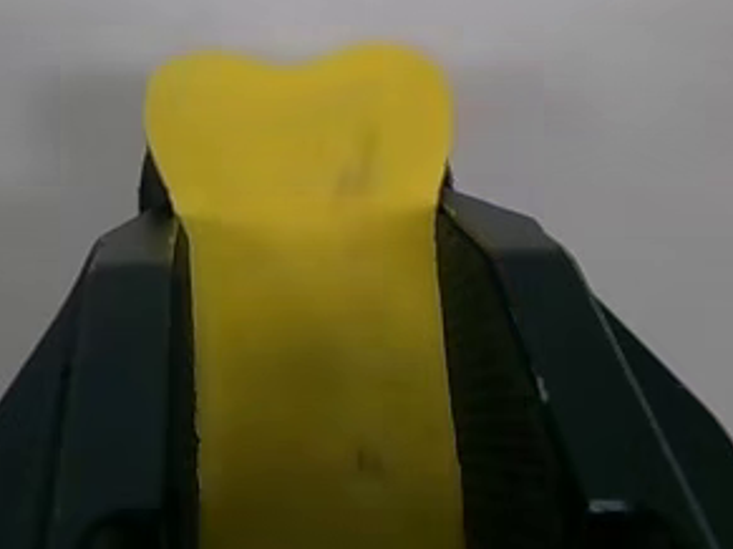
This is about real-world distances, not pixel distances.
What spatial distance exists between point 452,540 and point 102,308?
3.4cm

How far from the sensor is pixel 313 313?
3.59 inches

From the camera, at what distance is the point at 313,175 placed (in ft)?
0.322

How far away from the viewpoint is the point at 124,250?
0.082 meters

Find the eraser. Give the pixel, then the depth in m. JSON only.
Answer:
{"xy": [303, 300], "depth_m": 0.092}

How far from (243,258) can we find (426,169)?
21mm

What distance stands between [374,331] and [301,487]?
0.050 feet

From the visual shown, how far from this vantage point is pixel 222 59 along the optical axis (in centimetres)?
10.5

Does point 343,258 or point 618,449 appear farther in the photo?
point 343,258

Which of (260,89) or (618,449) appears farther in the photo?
(260,89)

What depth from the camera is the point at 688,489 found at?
0.222 feet

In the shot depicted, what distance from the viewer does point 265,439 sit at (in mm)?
86

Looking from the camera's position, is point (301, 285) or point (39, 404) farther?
point (301, 285)

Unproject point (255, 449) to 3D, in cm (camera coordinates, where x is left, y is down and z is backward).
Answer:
(0.9, 1.5, -8.6)

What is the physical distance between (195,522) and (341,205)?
0.034 meters

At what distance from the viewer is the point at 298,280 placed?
0.304 feet

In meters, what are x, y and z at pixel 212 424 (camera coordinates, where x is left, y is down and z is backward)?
(0.013, 0.013, -0.086)

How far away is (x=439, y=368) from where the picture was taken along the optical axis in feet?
0.297
